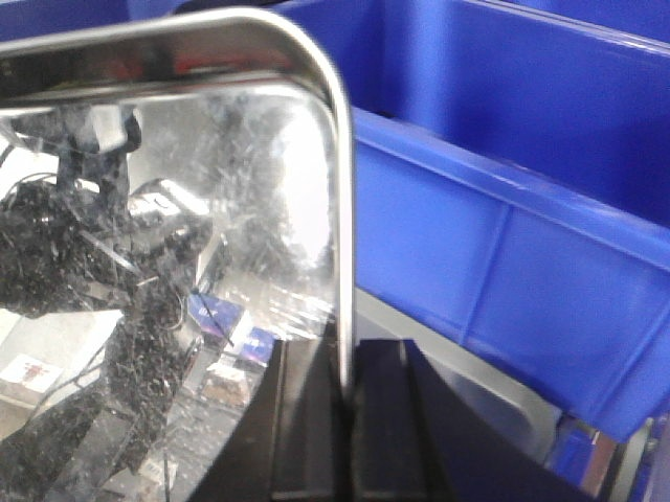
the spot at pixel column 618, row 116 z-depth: 52.6 centimeters
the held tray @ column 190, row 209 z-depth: 15.8 centimeters
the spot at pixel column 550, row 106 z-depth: 56.4 centimeters
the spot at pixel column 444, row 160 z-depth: 32.7 centimeters
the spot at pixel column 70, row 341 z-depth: 18.5 centimeters
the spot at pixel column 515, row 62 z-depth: 56.5 centimeters
